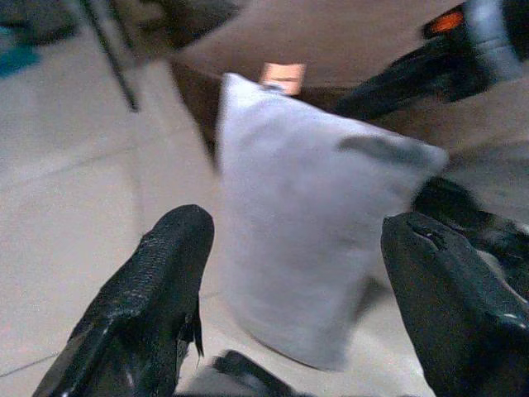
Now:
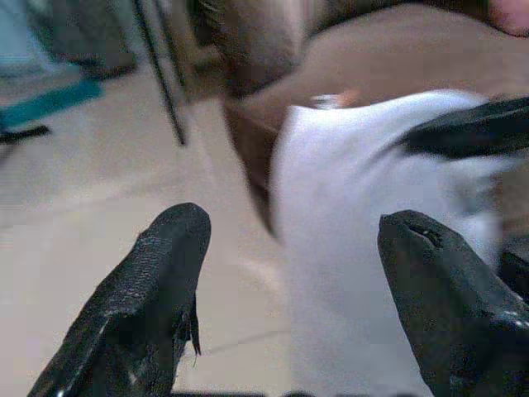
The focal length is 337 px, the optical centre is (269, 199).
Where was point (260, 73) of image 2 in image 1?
[202, 18]
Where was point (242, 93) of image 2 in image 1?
[185, 41]
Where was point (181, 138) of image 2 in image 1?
[132, 103]
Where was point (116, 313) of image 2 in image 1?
on the gripper
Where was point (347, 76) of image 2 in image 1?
[289, 16]
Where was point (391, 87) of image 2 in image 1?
[332, 24]
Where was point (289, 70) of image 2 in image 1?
[232, 13]
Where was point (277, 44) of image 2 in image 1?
out of view
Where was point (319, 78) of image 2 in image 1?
[262, 20]
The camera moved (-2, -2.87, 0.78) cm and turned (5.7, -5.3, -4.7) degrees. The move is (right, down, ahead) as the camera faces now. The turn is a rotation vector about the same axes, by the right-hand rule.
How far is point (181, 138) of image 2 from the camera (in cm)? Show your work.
Match in image 1: (132, 103)
Lens distortion: small
Corrected for the turn = (132, 103) rotated by (-5.7, 5.3, 4.7) degrees = (176, 132)
Parallax in y = 132 − 138 = -6 px, too small to triangulate
Depth by eye ≈ 113.1 cm
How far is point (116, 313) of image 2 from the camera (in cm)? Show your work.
Match in image 1: it moves with the camera, so can't triangulate
Depth by eye ≈ 5.7 cm
